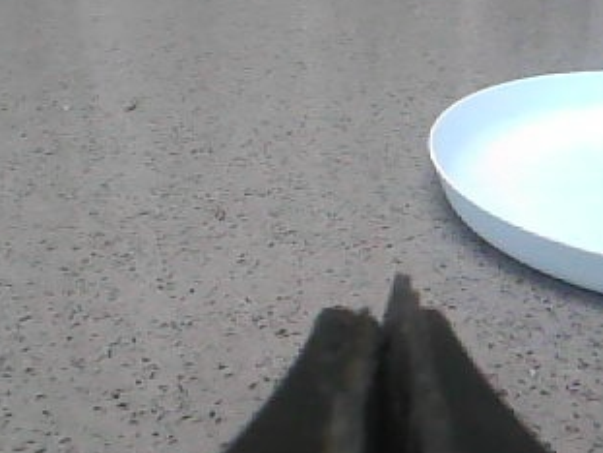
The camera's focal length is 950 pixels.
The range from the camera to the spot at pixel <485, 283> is 0.31m.
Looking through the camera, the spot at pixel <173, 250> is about 0.33m away.
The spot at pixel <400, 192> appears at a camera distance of 0.37m.
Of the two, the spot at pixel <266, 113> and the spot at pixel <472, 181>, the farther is the spot at pixel <266, 113>.
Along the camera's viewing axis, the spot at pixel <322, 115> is 0.44m out.
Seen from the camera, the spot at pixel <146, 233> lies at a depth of 0.34m.
